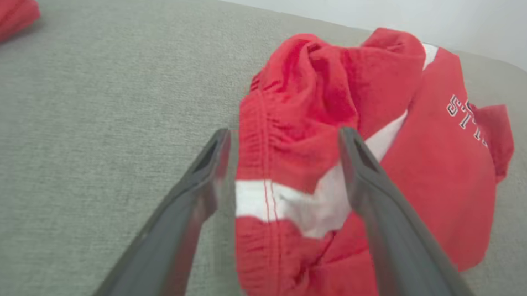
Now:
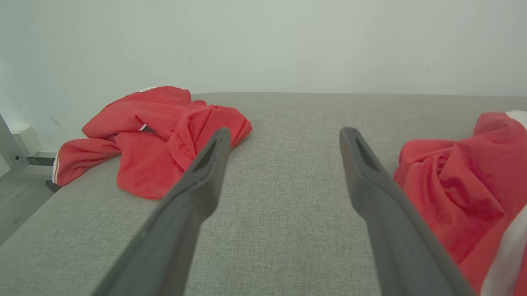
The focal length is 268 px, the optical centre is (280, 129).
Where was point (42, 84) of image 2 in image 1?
out of view
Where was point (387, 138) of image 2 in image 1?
[245, 55]
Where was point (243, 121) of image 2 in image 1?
[19, 1]
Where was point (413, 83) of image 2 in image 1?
[305, 8]
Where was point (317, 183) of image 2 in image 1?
[120, 103]
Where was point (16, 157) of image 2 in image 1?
out of view
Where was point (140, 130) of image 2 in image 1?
out of view
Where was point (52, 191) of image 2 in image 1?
out of view
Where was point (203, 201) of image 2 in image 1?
on the gripper
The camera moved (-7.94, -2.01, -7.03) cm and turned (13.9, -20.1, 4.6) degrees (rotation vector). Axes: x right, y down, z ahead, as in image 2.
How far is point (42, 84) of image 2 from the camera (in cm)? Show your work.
Match in image 1: out of view, so can't triangulate
Estimated depth ≈ 73.7 cm
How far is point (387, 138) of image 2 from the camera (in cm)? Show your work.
Match in image 1: (245, 55)
Lens distortion: small
Without the rotation = (245, 55) rotated by (-13.9, 20.1, -4.6) degrees = (337, 121)
Disparity in x = 337 − 387 = -50 px
Pixels from centre = 337 − 280 = 57 px
Depth = (focal length × move right − pixels from centre × move ahead) / disparity = (268 × (-7.94) − 57 × (-7.03)) / (-50) = (-2127.92 − (-400.71)) / (-50) = -1727.21 / (-50) = 34.5 cm
